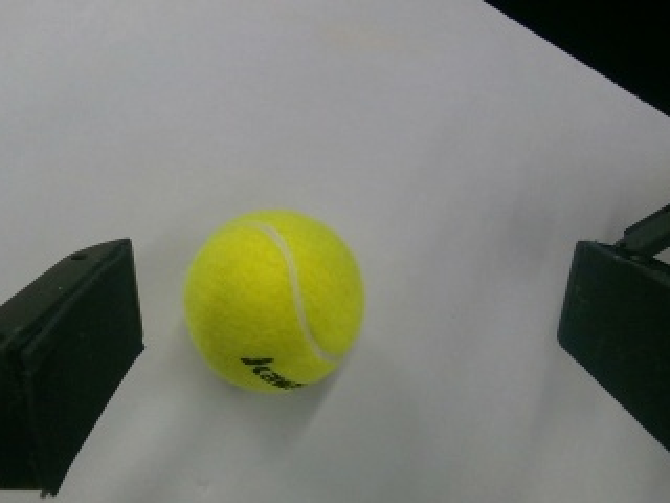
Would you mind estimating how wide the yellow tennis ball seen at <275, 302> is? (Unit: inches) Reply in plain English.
For the yellow tennis ball seen at <275, 302>, the width is 2.4 inches.
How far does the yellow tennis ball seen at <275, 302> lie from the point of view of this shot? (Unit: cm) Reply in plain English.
The depth of the yellow tennis ball seen at <275, 302> is 14.1 centimetres.
